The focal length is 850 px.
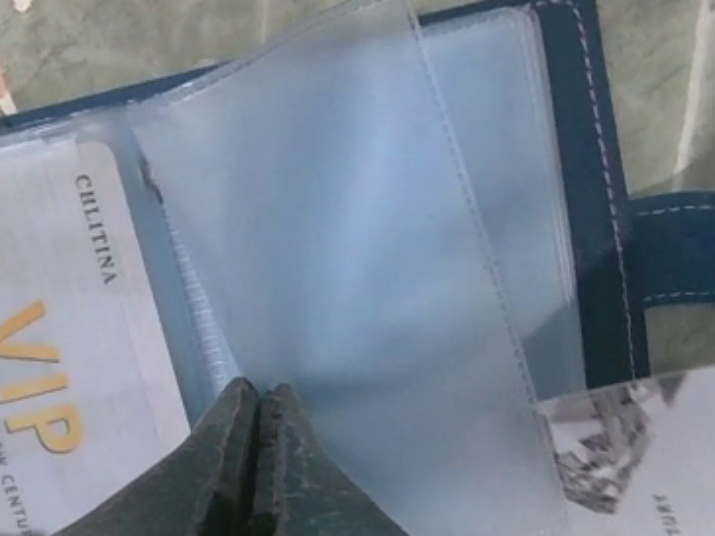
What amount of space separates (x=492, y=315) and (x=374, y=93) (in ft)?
0.143

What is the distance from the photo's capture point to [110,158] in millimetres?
134

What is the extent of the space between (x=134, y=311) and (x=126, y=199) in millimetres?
19

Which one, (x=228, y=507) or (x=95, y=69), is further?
(x=95, y=69)

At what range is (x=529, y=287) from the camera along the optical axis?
15.5cm

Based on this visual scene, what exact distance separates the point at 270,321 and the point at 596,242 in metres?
0.062

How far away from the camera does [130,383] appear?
14.3 cm

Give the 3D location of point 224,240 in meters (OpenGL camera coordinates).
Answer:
(-0.023, 0.005, -0.143)

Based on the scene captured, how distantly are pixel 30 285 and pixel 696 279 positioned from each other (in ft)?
0.379

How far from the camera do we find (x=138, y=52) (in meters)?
0.141

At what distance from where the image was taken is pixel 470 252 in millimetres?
147

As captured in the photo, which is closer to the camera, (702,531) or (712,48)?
(702,531)

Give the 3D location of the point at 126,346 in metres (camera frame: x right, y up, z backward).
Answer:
(-0.039, -0.013, -0.141)

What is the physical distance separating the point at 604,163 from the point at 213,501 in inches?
3.95

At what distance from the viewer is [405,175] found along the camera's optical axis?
0.142 metres

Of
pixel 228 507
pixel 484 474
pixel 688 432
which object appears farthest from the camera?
pixel 484 474

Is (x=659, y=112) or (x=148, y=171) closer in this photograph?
(x=148, y=171)

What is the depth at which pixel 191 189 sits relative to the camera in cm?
14.0

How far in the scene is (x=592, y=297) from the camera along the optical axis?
162mm

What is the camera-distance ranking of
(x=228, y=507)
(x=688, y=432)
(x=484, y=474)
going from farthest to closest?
(x=484, y=474)
(x=688, y=432)
(x=228, y=507)

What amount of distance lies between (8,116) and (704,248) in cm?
12.1

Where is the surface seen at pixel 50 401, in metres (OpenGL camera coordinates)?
(-0.053, -0.023, -0.140)

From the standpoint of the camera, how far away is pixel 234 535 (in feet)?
0.263
